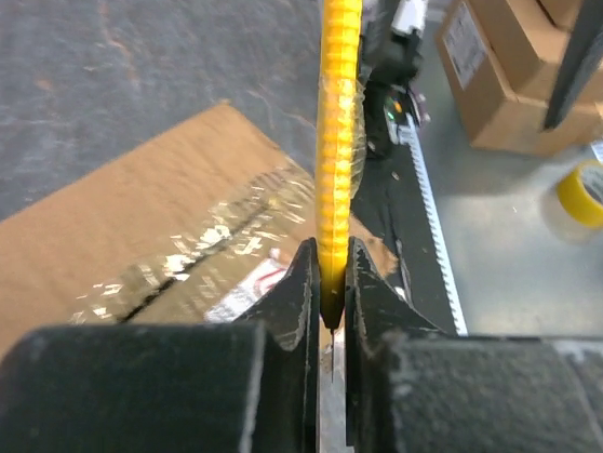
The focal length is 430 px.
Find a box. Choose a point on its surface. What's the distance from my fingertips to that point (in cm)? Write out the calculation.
Where the fingertips would meet: pixel (334, 248), depth ~ 14.9 cm
Box: pixel (501, 120), depth ~ 59.9 cm
Forward = object depth - fingertip depth = 59.9 - 14.9 = 45.0 cm
Right of the fingertips ~ 23.2 cm
Down from the fingertips ~ -12.5 cm
Total distance = sqrt(forward**2 + right**2 + down**2) = sqrt(45.0**2 + 23.2**2 + (-12.5)**2) = 52.1 cm
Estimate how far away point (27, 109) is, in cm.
49.9
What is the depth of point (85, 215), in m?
0.261
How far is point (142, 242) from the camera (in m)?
0.261
